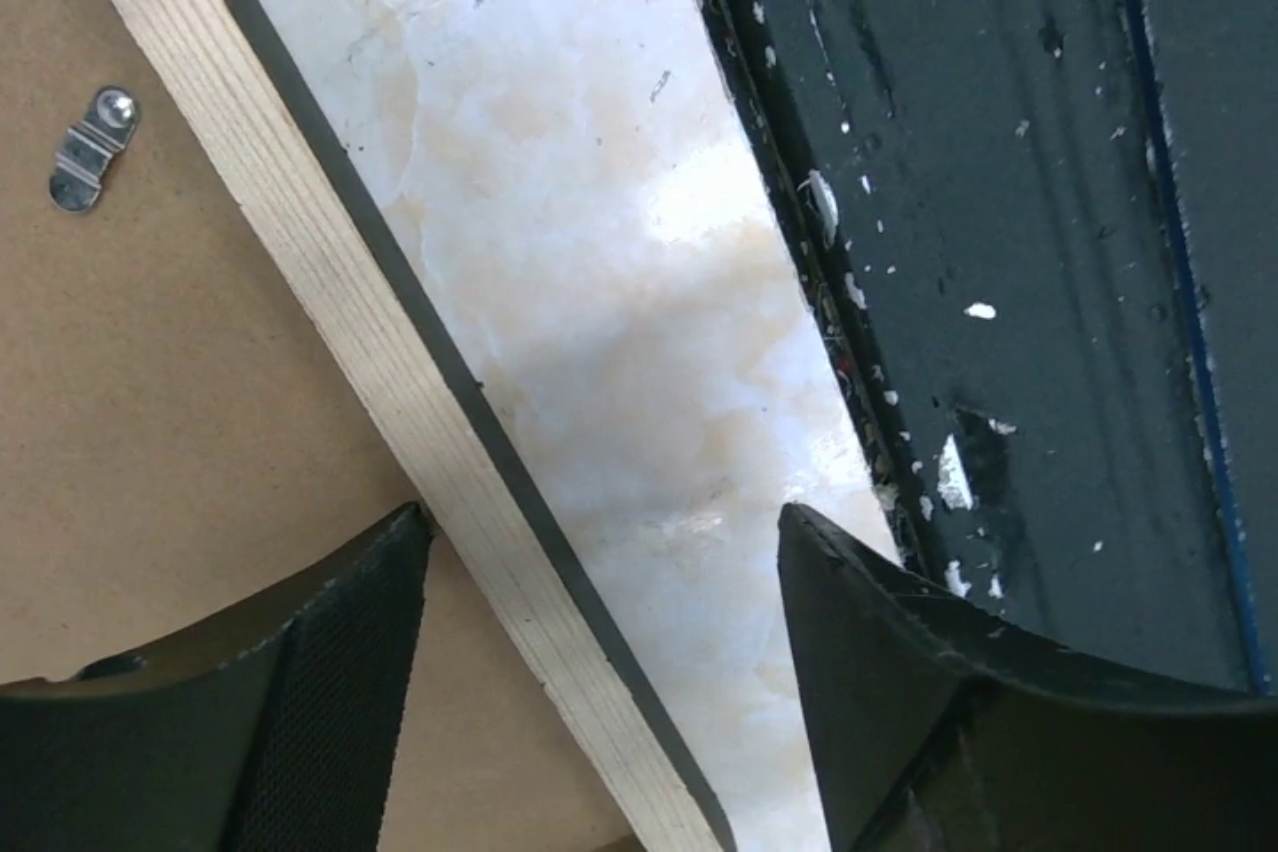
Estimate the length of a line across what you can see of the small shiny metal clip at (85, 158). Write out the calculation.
Real size: about 2.3 cm
Opposite edges: (59, 207), (123, 89)
Size in pixels = sqrt((123 - 59)^2 + (207 - 89)^2) = 134 px
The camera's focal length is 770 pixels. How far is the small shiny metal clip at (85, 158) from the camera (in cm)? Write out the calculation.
Depth = focal length * real size / size in pixels = 770 * 2.3 / 134 = 13.2 cm
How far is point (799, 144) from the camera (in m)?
0.14
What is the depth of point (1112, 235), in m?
0.15
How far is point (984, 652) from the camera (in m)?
0.08
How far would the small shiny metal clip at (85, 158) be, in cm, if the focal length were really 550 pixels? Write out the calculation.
Depth = focal length * real size / size in pixels = 550 * 2.3 / 134 = 9.4 cm
